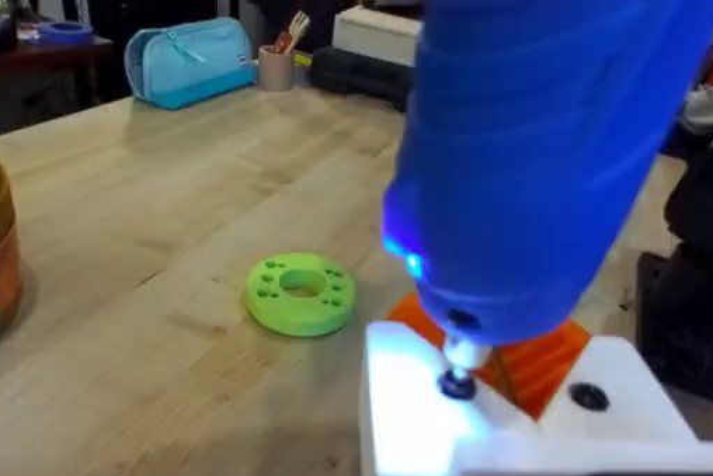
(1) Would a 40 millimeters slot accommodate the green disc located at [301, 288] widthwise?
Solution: no
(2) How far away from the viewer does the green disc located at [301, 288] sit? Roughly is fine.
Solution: 17 inches
